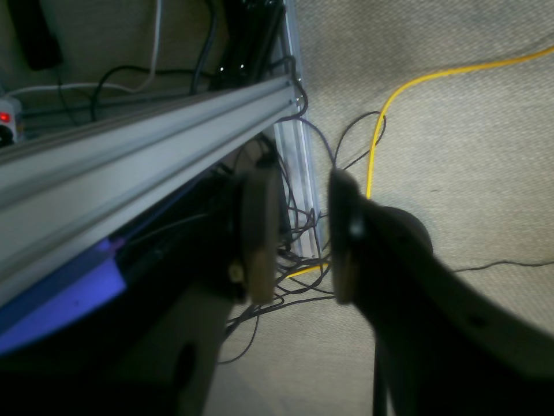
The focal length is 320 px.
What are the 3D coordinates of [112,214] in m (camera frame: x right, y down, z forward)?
(-0.105, 0.004, 0.212)

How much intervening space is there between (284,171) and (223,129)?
33.4 centimetres

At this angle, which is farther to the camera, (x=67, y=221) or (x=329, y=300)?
(x=329, y=300)

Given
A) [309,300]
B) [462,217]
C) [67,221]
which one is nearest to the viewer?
[67,221]

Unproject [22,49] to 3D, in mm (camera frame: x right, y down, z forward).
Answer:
(-612, -382, 803)

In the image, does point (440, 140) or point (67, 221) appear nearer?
point (67, 221)

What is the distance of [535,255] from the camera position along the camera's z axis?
0.621 meters

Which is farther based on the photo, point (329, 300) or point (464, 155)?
point (329, 300)

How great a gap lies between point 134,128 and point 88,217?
70mm

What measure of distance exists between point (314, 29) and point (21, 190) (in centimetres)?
55.3

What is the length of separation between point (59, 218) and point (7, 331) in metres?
0.059

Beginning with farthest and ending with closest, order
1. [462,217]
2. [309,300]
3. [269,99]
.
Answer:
[309,300]
[462,217]
[269,99]

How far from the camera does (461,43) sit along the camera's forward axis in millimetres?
513

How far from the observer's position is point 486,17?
1.601 ft

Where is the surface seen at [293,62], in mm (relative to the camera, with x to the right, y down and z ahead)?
(30, -250, 542)

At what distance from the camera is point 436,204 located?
64.2 centimetres

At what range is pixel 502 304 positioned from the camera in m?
0.691

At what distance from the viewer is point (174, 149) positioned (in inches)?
10.50

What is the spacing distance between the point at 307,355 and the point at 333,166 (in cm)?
64.1

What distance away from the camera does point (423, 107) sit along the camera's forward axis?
0.572 m

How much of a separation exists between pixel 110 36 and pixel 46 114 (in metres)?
0.301

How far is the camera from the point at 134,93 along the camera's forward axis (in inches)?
29.73

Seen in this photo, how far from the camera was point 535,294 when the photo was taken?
657mm
